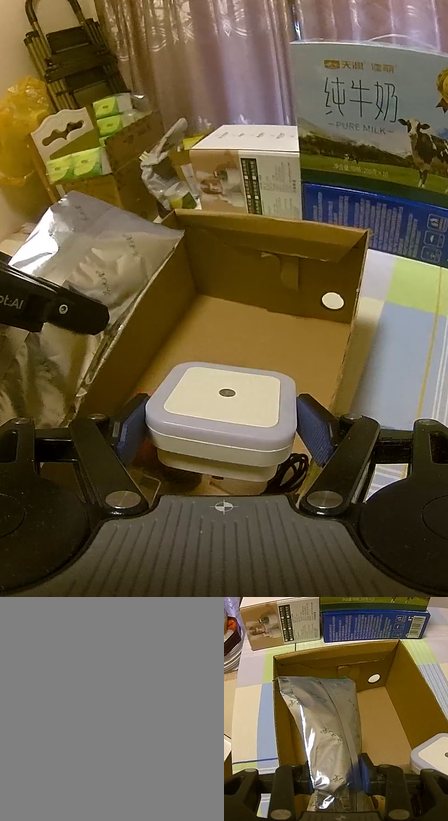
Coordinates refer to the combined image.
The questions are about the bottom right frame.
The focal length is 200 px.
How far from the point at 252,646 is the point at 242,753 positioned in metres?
0.273

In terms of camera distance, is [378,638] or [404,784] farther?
[378,638]

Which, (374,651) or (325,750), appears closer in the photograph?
(325,750)

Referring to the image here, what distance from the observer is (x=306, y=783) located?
0.098m

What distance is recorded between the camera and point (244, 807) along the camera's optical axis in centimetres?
6.1

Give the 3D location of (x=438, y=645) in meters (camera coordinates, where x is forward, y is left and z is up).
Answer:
(0.518, -0.301, 0.187)

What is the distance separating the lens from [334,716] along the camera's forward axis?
0.123m

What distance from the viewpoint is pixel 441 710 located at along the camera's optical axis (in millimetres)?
248

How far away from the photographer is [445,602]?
68.2 centimetres

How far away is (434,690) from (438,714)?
8.13 inches

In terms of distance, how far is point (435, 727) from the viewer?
269mm

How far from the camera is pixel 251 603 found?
1.249 ft

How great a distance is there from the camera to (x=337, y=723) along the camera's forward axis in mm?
122

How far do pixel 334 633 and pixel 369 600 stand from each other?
120mm

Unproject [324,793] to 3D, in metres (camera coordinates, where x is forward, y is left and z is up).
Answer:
(0.104, 0.007, -0.046)

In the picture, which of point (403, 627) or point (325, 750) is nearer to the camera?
point (325, 750)
